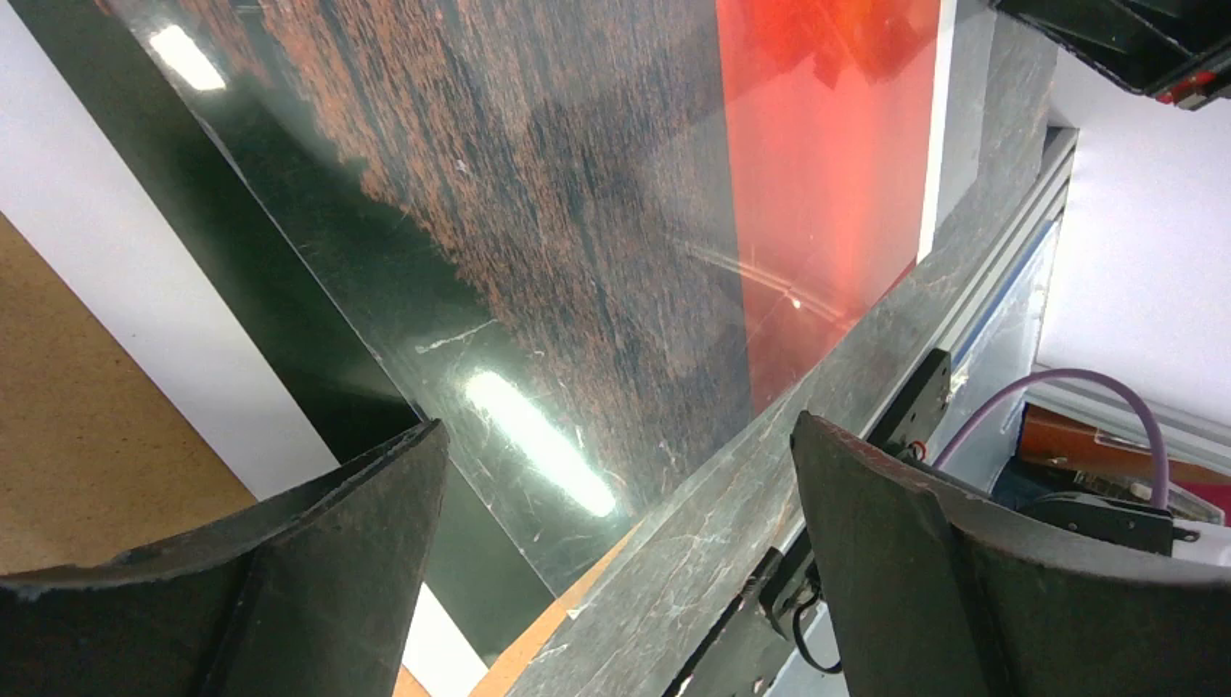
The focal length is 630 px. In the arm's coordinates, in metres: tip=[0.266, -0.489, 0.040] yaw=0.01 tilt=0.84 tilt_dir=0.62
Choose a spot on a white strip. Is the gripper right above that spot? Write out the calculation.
White strip: pixel (929, 182)
Spot straight below the gripper: (543, 385)
Offset right in the picture: about 0.229 m
Offset up in the picture: about 0.026 m
Picture right, in the arm's axes = (cos(yaw), sin(yaw)) = (cos(0.01), sin(0.01)) = (1.000, 0.010)
Picture up, in the arm's axes = (-sin(yaw), cos(yaw)) = (-0.010, 1.000)
Move = offset right * picture right + offset up * picture up = 0.229 * (1.000, 0.010) + 0.026 * (-0.010, 1.000) = (0.229, 0.028) m
Target = tip + move = (0.266, -0.489) + (0.229, 0.028) = (0.495, -0.461) m
Distance to move = sqrt(0.229^2 + 0.028^2) = 0.231 m
Lined up (within 0.02 m)? 0.231 >= 0.02, so no
